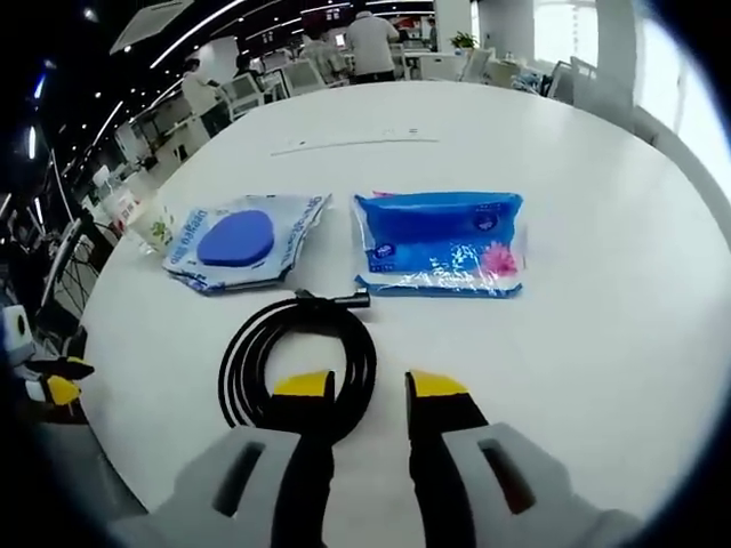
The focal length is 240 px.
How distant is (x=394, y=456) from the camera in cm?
10.9

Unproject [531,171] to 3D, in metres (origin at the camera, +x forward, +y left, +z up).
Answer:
(0.248, -0.213, 0.130)

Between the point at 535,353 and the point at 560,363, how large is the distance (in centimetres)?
2.3

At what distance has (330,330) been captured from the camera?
0.165m

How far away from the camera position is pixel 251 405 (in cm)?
12.7

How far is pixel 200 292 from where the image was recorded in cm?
20.6

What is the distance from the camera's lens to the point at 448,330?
152 millimetres

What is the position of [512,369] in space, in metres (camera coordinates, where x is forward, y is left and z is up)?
(0.127, -0.092, -0.064)

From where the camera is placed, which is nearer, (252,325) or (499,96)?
(252,325)

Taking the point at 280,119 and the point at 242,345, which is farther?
the point at 280,119

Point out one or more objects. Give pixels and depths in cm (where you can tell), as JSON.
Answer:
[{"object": "blue pack", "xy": [440, 242], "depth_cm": 18.1}, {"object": "cable coil", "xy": [286, 343]}, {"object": "lidded pack", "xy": [239, 242], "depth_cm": 22.2}, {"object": "thin white strip", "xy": [354, 143], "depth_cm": 34.0}]

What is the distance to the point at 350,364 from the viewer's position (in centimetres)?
13.9

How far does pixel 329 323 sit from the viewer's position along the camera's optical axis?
163 millimetres

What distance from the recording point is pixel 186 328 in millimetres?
182

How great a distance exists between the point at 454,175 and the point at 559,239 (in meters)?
0.139

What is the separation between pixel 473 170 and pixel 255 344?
0.948 feet

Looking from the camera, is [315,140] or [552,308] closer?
[552,308]

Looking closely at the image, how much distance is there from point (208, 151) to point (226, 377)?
68.6cm
